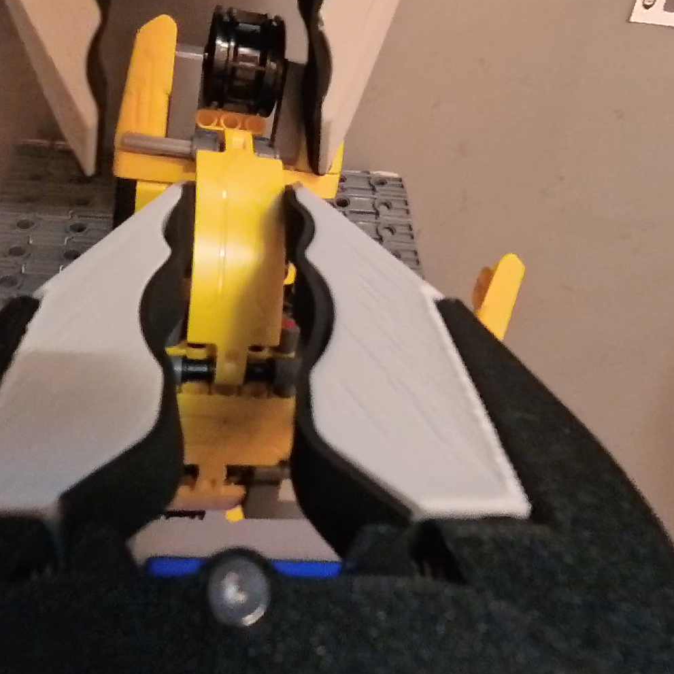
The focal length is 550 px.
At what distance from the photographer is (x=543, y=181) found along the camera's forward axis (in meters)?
0.273

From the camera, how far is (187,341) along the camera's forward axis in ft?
0.450

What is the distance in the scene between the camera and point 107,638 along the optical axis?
0.051m

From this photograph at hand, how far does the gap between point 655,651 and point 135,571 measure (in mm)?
50

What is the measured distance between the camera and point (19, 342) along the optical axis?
0.079m

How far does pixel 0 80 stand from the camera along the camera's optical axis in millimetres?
187

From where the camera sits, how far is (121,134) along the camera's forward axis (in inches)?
5.61

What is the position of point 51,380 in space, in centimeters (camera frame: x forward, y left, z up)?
(7.5, 4.1, -0.6)

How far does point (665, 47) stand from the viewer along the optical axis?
250 mm

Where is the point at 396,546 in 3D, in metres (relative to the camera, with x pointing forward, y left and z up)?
(0.066, -0.005, -0.022)

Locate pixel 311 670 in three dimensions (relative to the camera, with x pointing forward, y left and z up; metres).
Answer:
(0.053, 0.003, -0.028)

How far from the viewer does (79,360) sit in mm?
79

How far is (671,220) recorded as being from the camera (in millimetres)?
301
